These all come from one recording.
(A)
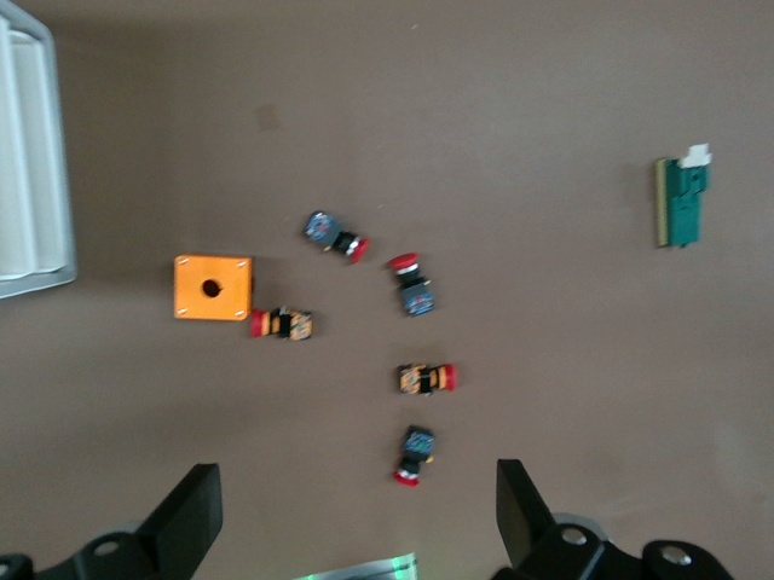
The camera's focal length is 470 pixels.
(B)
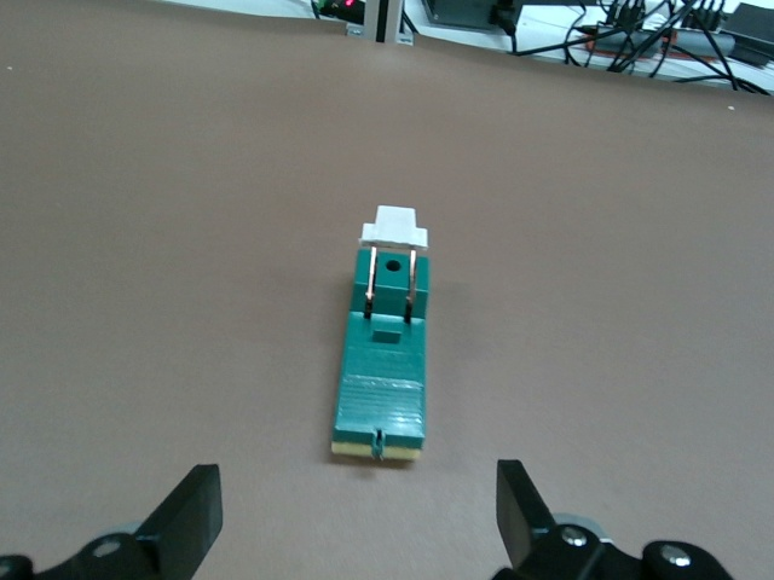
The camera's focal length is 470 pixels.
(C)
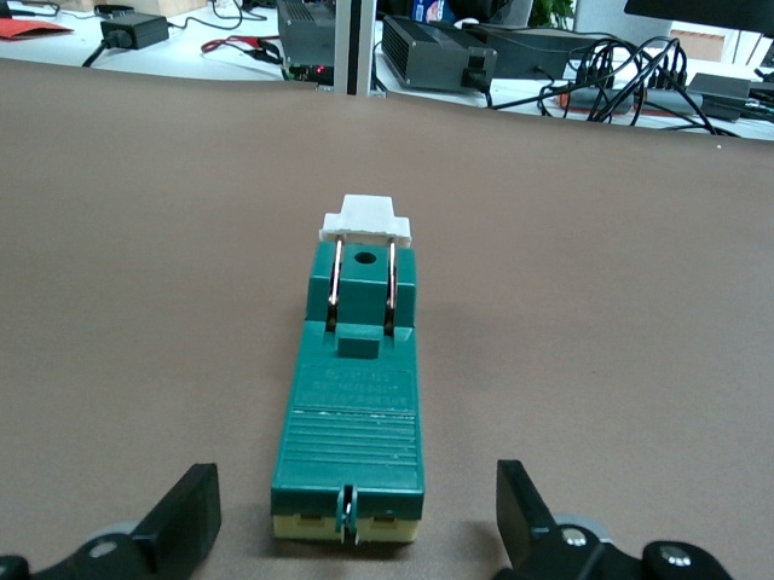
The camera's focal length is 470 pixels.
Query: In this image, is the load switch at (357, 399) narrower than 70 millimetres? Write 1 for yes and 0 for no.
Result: 1
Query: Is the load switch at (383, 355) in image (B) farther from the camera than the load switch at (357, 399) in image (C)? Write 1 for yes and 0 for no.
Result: 1
